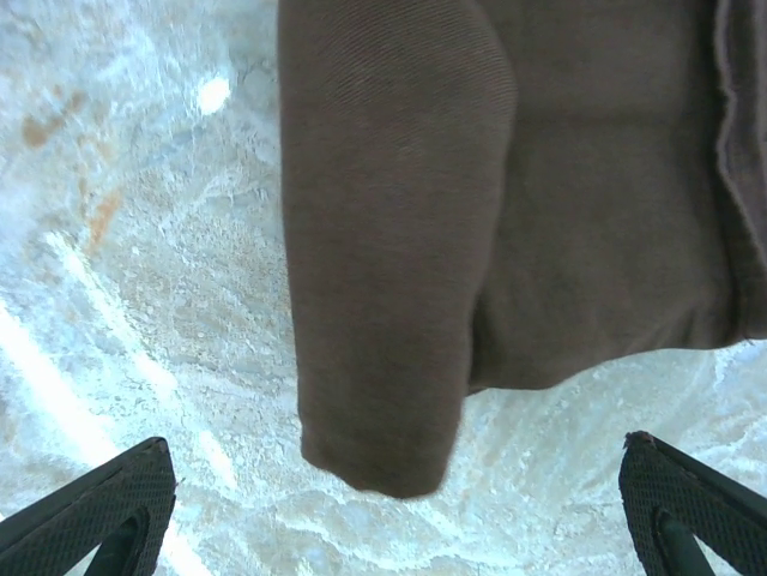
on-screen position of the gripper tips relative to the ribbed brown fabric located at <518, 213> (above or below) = below
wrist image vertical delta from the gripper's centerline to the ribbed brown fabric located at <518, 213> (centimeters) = up 0.5
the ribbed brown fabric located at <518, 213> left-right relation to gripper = right
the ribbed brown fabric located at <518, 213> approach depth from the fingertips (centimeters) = 15.6
